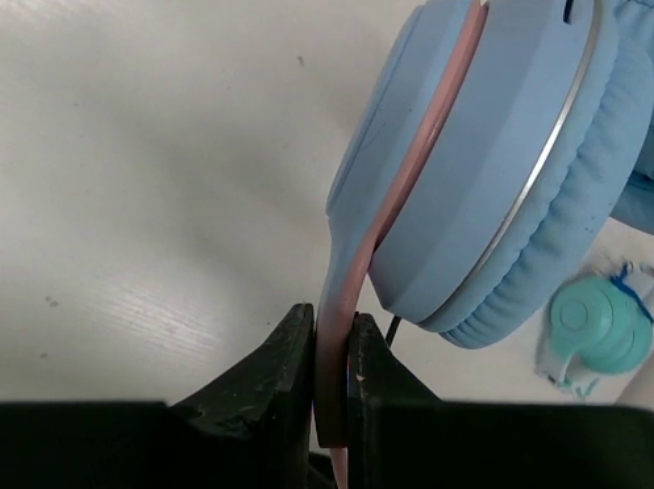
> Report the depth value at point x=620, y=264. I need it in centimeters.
59.0 centimeters.
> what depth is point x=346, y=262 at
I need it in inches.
4.5 inches.
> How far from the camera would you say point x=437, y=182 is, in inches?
3.9 inches.
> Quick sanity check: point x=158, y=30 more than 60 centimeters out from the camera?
No.
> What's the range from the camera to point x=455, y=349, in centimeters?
51.9 centimeters.
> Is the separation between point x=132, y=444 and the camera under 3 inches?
Yes.
